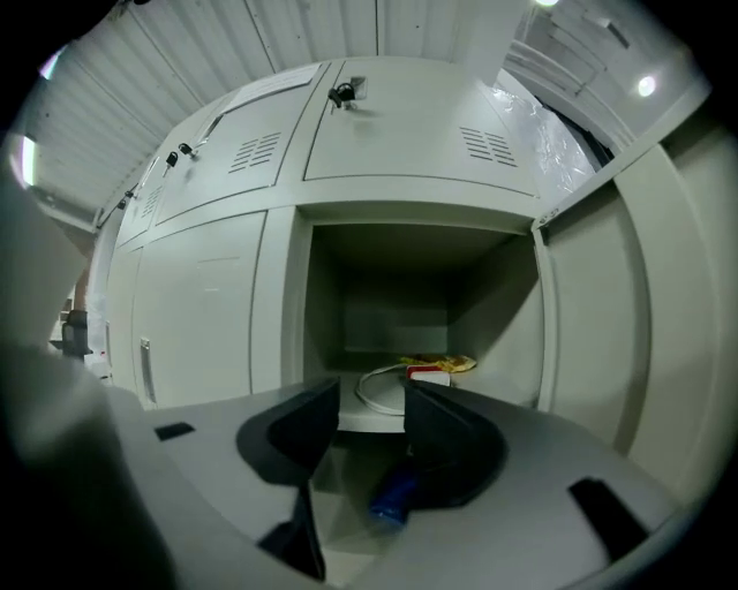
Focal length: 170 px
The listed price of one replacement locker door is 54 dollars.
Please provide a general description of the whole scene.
The photo is a wide-angle view of a bank of pale metal lockers, some with keys hanging from their locks. One compartment stands open and holds a few small items, including a white cable and something red and white. The dark-tipped jaws of a gripper extend into the foreground.
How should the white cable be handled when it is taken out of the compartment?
Grasp the cable gently and lift it out slowly so that it does not snag or kink.
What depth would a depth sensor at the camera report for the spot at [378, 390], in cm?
Around 24.4 cm
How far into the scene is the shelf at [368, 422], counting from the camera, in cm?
Around 16.7 cm
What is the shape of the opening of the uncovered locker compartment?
Roughly rectangular
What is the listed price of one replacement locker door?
54 dollars
